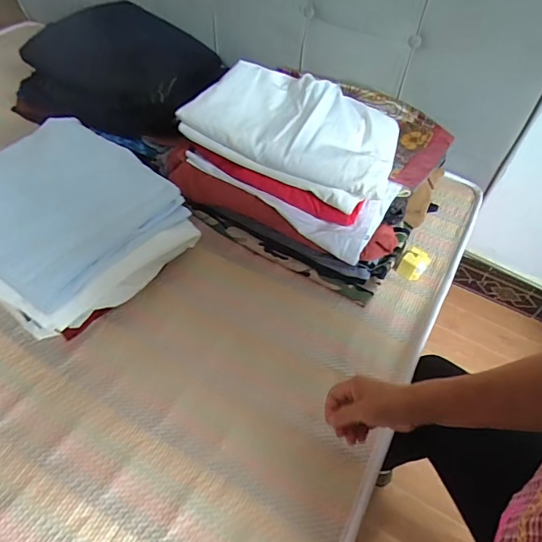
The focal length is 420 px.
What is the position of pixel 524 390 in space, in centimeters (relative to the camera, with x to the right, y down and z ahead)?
(27.1, 12.8, 45.0)

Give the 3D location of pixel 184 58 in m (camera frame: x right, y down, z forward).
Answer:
(-0.173, -0.424, 0.839)

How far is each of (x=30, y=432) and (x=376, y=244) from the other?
0.62 metres

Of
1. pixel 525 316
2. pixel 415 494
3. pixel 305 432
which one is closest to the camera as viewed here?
pixel 305 432

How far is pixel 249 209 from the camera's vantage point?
793 millimetres

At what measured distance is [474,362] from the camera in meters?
1.21

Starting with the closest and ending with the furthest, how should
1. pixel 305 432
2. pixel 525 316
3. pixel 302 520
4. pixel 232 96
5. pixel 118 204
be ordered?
pixel 302 520
pixel 305 432
pixel 118 204
pixel 232 96
pixel 525 316

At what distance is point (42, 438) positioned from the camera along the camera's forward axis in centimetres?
58.5

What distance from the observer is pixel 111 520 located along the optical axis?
0.53m

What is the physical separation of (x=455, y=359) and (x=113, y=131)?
3.597ft

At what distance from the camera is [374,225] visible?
76.0 cm

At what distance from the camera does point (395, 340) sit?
71.1cm

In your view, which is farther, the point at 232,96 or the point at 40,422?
the point at 232,96

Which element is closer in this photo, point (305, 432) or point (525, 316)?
point (305, 432)

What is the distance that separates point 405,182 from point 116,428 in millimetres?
645

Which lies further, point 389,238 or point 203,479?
point 389,238

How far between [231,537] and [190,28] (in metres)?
1.22

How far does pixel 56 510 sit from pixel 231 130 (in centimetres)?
63.3

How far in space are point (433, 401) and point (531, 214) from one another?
87.5cm

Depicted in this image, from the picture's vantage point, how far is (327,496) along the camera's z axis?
544mm

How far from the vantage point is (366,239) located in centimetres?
74.5

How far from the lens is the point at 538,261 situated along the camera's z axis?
4.006 ft

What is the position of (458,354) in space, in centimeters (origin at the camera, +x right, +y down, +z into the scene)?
(54.1, 24.0, 121.3)
